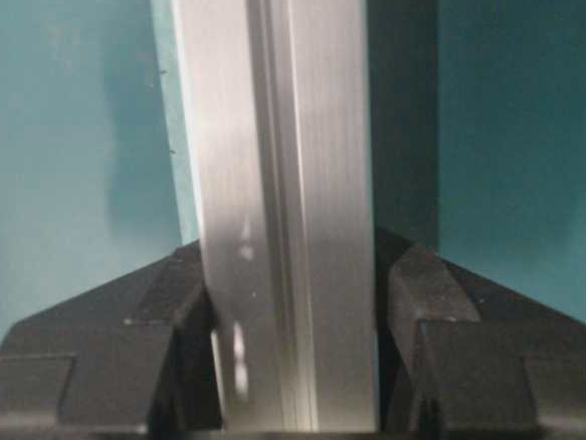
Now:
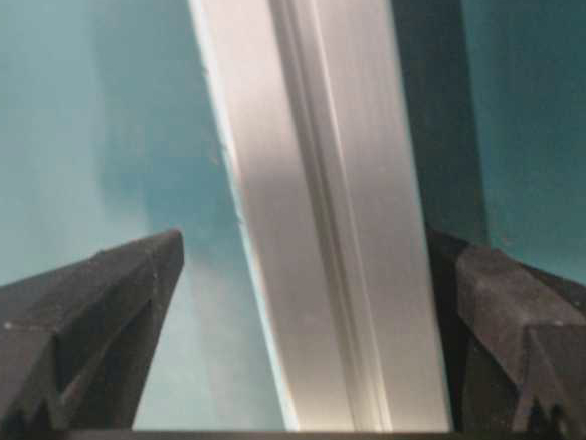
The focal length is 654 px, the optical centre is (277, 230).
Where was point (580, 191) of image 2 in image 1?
[524, 147]
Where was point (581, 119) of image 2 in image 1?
[532, 74]
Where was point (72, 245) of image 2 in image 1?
[11, 154]
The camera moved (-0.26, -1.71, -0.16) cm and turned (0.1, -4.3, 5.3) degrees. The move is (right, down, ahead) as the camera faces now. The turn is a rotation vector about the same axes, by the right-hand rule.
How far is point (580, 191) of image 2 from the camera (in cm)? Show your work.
In image 1: (524, 147)
Lens distortion: small
Without the rotation = (524, 147) rotated by (-0.1, 4.3, -5.3) degrees = (573, 120)
Disparity in y = 120 - 191 = -71 px
Pixels from centre = 120 - 230 = -110 px
Depth = (focal length × move down - pixels from centre × move ahead) / disparity = (654 × (-1.71) - (-110) × (-0.16)) / (-71) = (-1118.34 - 17.6) / (-71) = -1135.94 / (-71) = 16.0 cm
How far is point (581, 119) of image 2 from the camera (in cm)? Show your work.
In image 1: (532, 74)
Lens distortion: small
Without the rotation = (532, 74) rotated by (-0.1, 4.3, -5.3) degrees = (574, 44)
Disparity in y = 44 - 119 = -75 px
Pixels from centre = 44 - 230 = -186 px
Depth = (focal length × move down - pixels from centre × move ahead) / disparity = (654 × (-1.71) - (-186) × (-0.16)) / (-75) = (-1118.34 - 29.76) / (-75) = -1148.1 / (-75) = 15.3 cm
